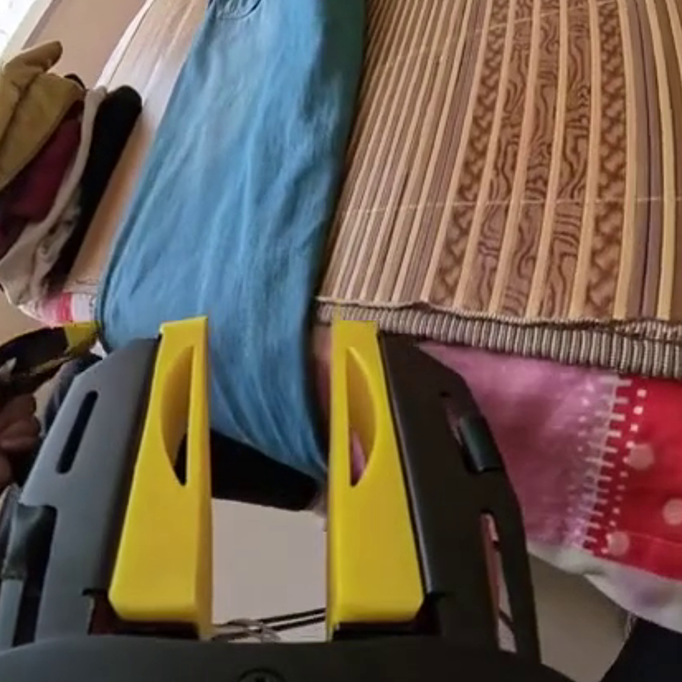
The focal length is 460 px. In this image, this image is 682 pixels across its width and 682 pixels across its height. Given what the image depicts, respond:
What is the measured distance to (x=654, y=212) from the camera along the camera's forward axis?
112mm

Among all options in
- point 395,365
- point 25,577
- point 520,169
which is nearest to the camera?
point 25,577

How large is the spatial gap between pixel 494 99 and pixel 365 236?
74mm

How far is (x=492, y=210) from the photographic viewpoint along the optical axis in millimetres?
148

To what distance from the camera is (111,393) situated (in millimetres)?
86

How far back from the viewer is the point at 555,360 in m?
0.127

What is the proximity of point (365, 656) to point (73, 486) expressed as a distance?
0.180 feet

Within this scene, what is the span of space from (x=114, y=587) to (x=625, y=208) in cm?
15.0

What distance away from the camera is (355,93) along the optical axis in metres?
0.214

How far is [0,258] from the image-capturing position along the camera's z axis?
0.472 m

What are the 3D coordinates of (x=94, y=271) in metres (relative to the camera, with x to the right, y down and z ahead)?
(-0.247, -0.071, 0.417)

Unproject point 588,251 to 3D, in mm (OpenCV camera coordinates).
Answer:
(72, -25, 123)

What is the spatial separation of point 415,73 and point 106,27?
167.1cm

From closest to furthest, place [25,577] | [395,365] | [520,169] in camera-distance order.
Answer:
[25,577] → [395,365] → [520,169]

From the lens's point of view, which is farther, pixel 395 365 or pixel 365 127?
pixel 365 127

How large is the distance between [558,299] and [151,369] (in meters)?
0.110

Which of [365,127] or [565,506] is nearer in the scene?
[565,506]

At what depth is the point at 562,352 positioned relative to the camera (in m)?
0.125

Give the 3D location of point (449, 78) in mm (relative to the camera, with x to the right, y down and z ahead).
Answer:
(50, -110, 177)

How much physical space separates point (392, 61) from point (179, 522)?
0.741 feet

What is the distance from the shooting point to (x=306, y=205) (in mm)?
197

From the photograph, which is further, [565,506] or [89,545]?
[565,506]

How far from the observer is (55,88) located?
478 millimetres
